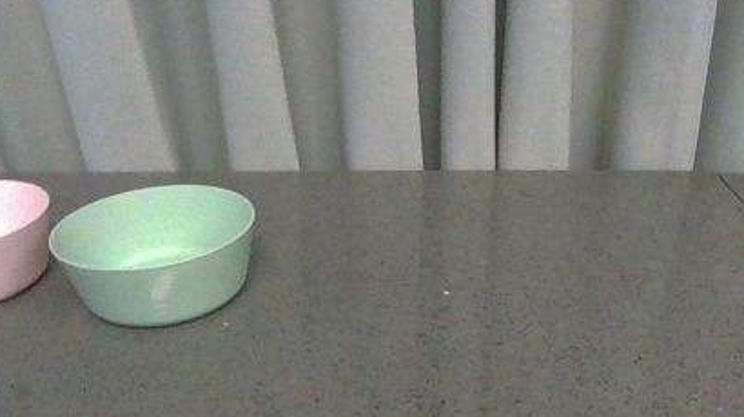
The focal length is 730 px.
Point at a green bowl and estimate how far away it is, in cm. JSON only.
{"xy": [169, 276], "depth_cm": 38.5}
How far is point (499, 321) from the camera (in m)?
0.412
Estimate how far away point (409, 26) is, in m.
0.562
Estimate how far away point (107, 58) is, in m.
0.577
